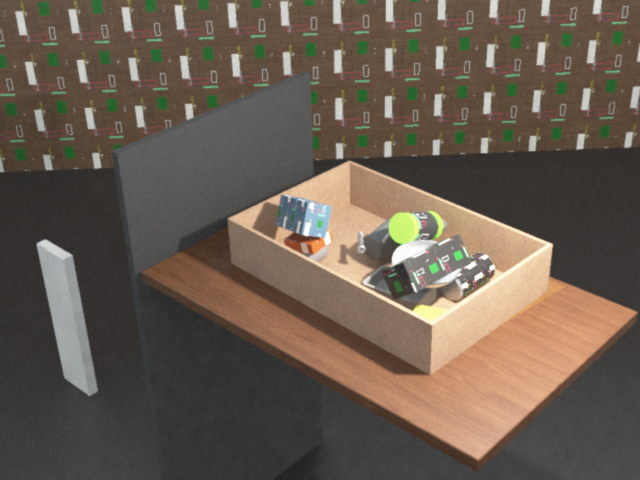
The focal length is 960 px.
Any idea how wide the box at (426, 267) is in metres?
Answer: 0.06
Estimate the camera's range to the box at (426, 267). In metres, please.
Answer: 1.92
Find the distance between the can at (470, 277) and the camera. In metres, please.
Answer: 2.07
